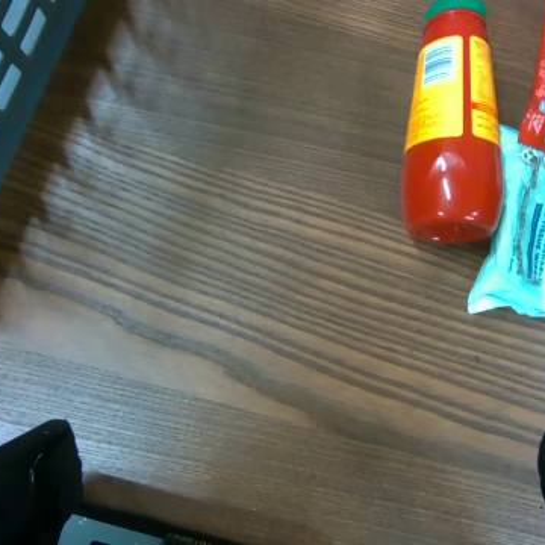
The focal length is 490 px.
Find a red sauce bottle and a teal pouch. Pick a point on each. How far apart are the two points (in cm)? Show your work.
Red sauce bottle: pixel (453, 196), depth ≈ 28.3 cm
Teal pouch: pixel (530, 277), depth ≈ 30.9 cm
Gap across the image ≈ 7.3 cm
Depth gap = 30.9 - 28.3 = 2.6 cm
Straight-line distance = √(gap across the image² + depth gap²) = √(7.3² + 2.6²) = 7.7 cm
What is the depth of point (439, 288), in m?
0.335
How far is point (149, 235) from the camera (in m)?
0.332
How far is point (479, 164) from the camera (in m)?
0.283
